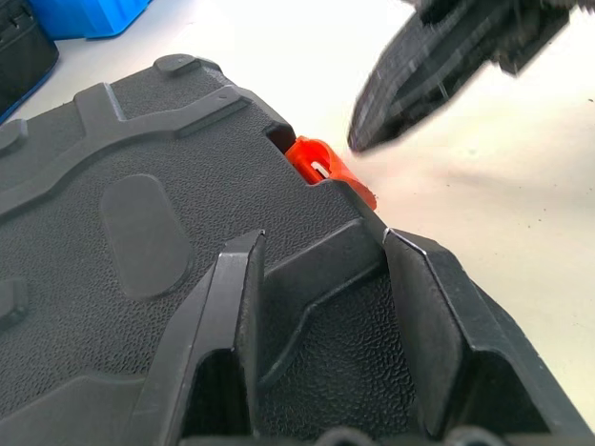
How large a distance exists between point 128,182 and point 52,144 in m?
0.059

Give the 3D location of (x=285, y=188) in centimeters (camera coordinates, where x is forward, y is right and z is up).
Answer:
(13.4, -0.4, 1.2)

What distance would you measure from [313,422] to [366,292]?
37 mm

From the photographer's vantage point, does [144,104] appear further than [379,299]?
Yes

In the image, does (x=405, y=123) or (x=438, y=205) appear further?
(x=438, y=205)

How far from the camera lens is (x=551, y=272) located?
15.4 centimetres

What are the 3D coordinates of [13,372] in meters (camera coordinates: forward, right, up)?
(0.109, -0.084, -0.044)

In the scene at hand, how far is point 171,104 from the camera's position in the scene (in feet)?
0.584

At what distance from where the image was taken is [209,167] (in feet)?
0.490

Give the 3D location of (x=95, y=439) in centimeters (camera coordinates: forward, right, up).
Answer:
(9.2, -5.0, -5.4)

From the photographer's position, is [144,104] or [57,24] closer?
[144,104]

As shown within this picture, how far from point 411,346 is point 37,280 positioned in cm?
12.5

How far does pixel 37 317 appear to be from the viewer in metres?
0.119

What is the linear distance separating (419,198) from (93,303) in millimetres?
149

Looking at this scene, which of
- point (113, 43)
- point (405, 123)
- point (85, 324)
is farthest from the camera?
point (113, 43)

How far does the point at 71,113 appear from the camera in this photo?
0.625 ft

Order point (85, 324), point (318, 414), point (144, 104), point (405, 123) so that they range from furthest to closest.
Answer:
point (144, 104) > point (405, 123) > point (85, 324) > point (318, 414)

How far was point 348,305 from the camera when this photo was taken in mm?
106

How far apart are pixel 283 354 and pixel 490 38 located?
11.9cm

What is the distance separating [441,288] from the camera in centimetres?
7.2

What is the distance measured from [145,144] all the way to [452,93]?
12.7 centimetres

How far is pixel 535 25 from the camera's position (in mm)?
121

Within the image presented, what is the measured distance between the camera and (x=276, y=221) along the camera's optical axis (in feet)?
0.410
